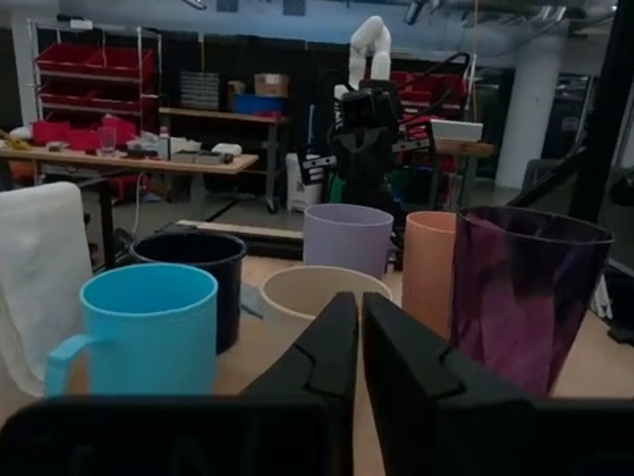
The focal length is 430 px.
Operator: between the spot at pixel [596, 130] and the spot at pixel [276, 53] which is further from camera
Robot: The spot at pixel [276, 53].
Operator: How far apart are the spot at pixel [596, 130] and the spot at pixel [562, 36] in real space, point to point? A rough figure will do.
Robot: About 551 cm.
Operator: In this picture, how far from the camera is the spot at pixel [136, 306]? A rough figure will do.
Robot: About 32 cm.
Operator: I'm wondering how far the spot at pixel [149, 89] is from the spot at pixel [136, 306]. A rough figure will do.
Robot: About 556 cm.
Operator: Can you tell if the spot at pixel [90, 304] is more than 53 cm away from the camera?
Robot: No.
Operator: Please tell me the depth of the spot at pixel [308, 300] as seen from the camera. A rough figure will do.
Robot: About 30 cm.
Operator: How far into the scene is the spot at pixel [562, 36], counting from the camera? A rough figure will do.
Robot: About 502 cm.
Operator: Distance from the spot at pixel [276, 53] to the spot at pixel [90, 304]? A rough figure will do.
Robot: About 543 cm.
